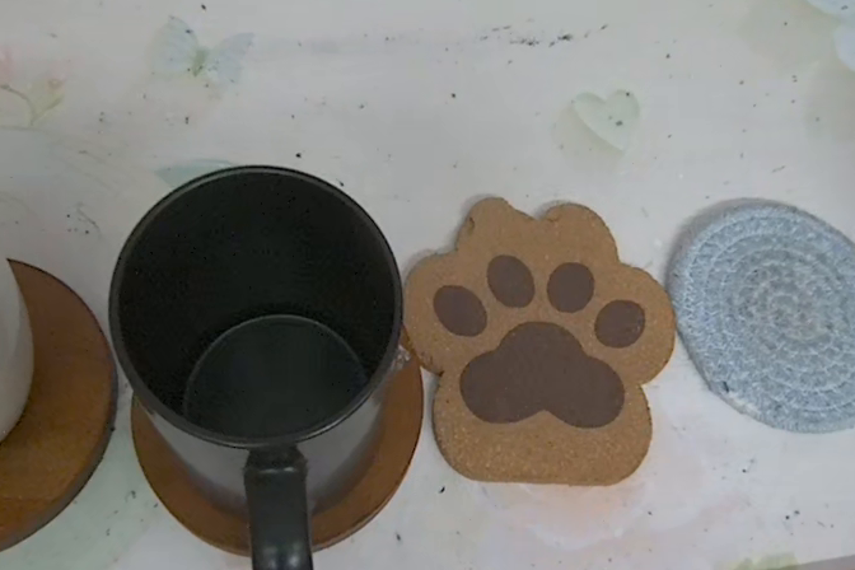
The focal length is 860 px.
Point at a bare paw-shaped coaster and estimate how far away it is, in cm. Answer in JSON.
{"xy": [545, 330], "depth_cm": 36.1}
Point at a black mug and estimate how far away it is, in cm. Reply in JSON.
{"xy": [256, 293], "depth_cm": 31.1}
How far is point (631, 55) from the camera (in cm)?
43.9
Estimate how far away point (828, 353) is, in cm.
37.8
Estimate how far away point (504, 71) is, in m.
0.42
